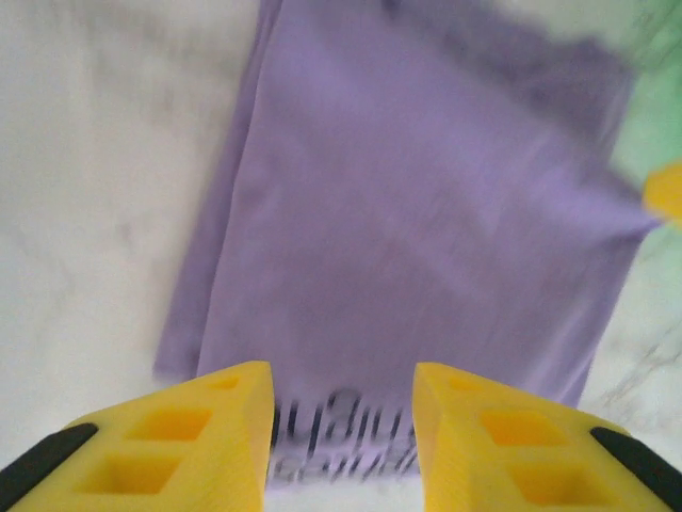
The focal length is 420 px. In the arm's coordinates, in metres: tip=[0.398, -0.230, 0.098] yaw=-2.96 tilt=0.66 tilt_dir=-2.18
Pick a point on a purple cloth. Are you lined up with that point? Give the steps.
Purple cloth: at (418, 202)
Where the gripper would land if lowered vertically: (251, 318)
Offset right in the picture ~ 0.074 m
Offset up in the picture ~ 0.046 m
Picture right, in the arm's axes = (cos(yaw), sin(yaw)) = (cos(-2.96), sin(-2.96)) = (-0.984, -0.181)
Picture up, in the arm's axes = (-sin(yaw), cos(yaw)) = (0.181, -0.984)
Move = offset right * picture right + offset up * picture up = 0.074 * (-0.984, -0.181) + 0.046 * (0.181, -0.984) = (-0.064, -0.059) m
Target = tip + move = (0.398, -0.230) + (-0.064, -0.059) = (0.334, -0.289) m
Length of the move = sqrt((-0.064)**2 + (-0.059)**2) = 0.087 m
Lined up (within 0.02 m)? 0.087 >= 0.02, so no
